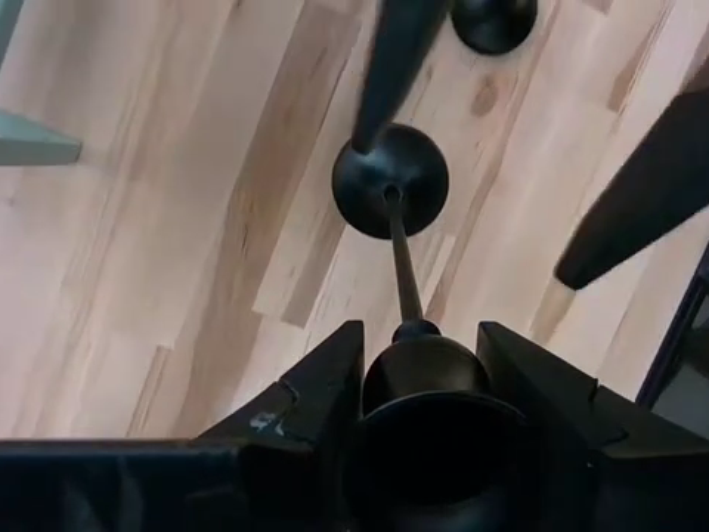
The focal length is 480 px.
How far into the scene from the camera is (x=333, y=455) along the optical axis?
0.070 metres

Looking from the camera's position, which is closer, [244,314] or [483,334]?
[483,334]

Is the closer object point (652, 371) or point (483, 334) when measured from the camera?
point (483, 334)

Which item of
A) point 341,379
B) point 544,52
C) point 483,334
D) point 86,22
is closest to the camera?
point 341,379

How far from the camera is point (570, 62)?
1.242 ft

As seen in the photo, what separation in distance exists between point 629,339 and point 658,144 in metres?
0.395

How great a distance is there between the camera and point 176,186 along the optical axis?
1.161 ft

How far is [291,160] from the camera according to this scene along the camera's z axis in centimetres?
36.2

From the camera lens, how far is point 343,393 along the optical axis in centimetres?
7.5

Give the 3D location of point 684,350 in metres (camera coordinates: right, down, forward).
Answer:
(0.311, 0.080, 0.430)

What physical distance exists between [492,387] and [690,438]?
3.7 centimetres

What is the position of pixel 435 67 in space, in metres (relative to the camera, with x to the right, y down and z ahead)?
(0.062, -0.152, 0.365)

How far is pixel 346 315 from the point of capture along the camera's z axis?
386 millimetres

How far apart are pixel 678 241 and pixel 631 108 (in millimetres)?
129

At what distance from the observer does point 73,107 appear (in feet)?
1.106

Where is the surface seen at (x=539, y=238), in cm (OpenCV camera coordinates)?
(15.8, -2.3, 39.8)

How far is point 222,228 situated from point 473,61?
232mm

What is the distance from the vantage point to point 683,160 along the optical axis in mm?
88

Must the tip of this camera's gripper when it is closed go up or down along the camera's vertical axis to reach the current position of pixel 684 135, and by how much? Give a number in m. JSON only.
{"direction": "up", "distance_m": 0.045}

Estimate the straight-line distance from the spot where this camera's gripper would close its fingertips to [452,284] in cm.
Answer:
29.3

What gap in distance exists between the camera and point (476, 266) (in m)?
0.394

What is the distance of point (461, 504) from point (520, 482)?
13 mm

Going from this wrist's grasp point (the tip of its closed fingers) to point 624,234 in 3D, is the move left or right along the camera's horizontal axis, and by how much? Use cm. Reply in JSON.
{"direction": "right", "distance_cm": 3.9}

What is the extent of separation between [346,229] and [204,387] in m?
0.166

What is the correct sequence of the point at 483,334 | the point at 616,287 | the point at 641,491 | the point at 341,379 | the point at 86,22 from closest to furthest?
the point at 641,491, the point at 341,379, the point at 483,334, the point at 86,22, the point at 616,287

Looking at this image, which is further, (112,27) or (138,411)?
(138,411)

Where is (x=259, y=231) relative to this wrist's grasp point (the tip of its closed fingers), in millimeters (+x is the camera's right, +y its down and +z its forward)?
(-87, -46, 258)
